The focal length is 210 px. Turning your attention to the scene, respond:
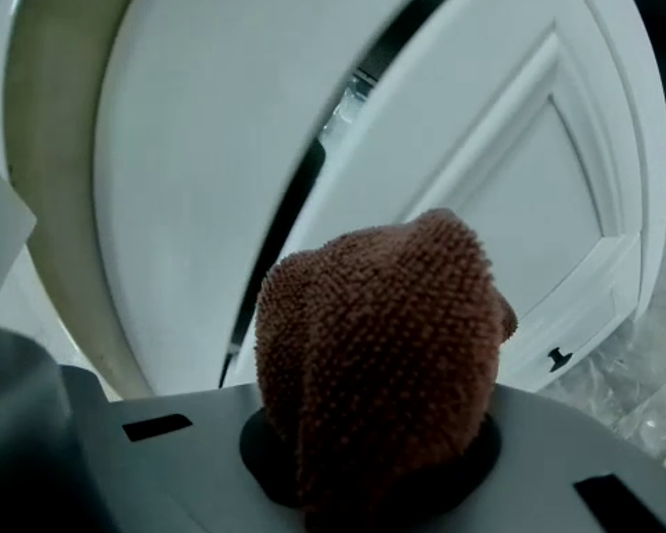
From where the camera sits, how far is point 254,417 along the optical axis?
6.2 cm

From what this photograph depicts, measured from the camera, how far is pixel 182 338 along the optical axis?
0.386 feet

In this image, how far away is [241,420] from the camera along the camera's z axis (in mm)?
59

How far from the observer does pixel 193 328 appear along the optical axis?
11.0 cm

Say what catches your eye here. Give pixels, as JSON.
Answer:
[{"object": "cloth", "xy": [380, 339]}, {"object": "door panel", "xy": [533, 180]}]

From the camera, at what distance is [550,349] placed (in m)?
0.159

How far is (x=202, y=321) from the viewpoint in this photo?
0.348ft

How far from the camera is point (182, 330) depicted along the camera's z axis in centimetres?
11.2

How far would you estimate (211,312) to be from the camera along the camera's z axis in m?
0.101
